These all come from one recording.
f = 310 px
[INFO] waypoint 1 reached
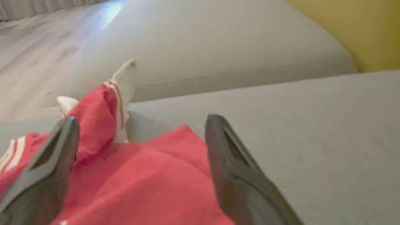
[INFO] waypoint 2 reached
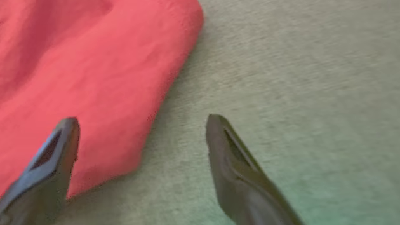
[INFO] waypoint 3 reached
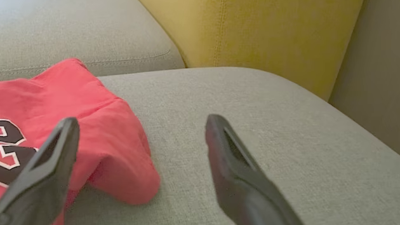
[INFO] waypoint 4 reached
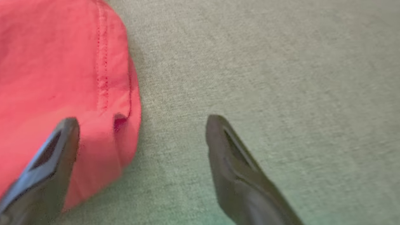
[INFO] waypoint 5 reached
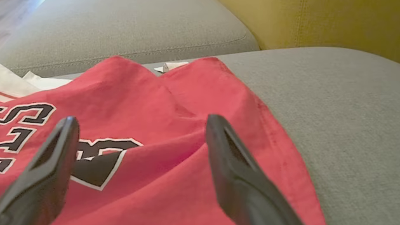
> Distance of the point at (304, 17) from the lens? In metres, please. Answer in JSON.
{"value_m": 0.582}
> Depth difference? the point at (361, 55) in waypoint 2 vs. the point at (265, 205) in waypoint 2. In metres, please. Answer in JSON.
{"value_m": 0.076}
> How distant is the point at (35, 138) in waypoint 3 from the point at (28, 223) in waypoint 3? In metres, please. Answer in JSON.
{"value_m": 0.218}
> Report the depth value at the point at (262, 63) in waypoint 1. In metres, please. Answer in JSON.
{"value_m": 0.568}
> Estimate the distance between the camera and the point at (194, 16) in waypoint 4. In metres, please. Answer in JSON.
{"value_m": 0.220}
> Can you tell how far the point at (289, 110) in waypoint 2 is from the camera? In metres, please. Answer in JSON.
{"value_m": 0.137}
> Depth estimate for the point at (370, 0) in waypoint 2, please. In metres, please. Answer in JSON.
{"value_m": 0.175}
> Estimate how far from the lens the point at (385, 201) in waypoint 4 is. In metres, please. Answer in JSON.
{"value_m": 0.145}
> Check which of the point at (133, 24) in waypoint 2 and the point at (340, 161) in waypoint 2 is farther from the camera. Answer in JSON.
{"value": "point at (133, 24) in waypoint 2"}
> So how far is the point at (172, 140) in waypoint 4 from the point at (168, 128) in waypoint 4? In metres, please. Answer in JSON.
{"value_m": 0.007}
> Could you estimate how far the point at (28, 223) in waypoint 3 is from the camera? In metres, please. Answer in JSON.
{"value_m": 0.065}
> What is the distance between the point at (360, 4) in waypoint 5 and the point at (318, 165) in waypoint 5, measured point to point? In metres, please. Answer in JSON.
{"value_m": 0.427}
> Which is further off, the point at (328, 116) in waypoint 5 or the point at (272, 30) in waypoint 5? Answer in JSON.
{"value": "point at (272, 30) in waypoint 5"}
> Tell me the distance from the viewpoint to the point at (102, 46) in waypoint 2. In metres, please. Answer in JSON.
{"value_m": 0.158}
